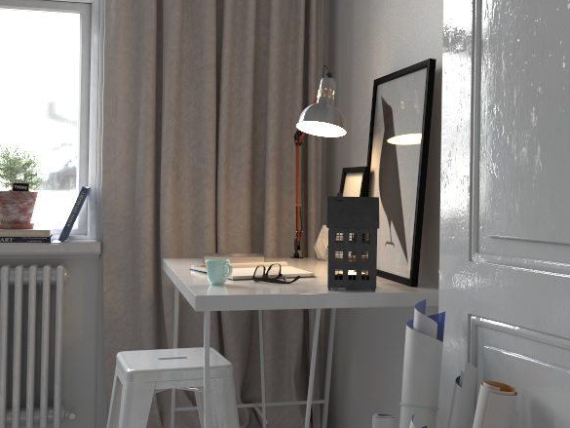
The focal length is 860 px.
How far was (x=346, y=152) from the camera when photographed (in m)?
3.27

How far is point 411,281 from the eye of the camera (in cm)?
229

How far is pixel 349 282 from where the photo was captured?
7.21 ft

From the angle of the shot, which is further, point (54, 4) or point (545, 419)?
point (54, 4)

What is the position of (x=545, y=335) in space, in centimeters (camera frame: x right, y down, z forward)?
(48, 23, 159)

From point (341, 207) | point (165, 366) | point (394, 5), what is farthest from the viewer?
point (394, 5)

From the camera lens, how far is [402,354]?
264cm

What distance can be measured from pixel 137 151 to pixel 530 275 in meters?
1.97

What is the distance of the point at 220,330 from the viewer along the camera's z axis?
11.1 feet

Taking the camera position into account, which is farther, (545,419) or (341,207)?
(341,207)

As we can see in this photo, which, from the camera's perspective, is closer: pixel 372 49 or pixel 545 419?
pixel 545 419

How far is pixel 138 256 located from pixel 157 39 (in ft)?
2.73

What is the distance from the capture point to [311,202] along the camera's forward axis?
11.0 ft

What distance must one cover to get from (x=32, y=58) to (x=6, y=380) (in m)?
1.22

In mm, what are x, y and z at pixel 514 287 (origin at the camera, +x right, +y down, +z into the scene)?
(450, 143, 1674)

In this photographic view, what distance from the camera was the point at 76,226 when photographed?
11.3 ft

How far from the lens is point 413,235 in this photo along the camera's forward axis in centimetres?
231

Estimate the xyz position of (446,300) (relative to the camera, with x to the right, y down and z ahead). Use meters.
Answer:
(0.36, 0.19, 1.91)

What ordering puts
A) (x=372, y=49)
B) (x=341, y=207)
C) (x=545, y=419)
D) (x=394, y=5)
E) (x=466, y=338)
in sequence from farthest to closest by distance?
(x=372, y=49) > (x=394, y=5) > (x=341, y=207) > (x=466, y=338) > (x=545, y=419)

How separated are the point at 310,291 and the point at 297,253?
3.53ft

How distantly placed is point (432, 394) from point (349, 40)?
1.78 meters

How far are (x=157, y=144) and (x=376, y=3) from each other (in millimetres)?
1011

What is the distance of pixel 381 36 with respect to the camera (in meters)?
2.86
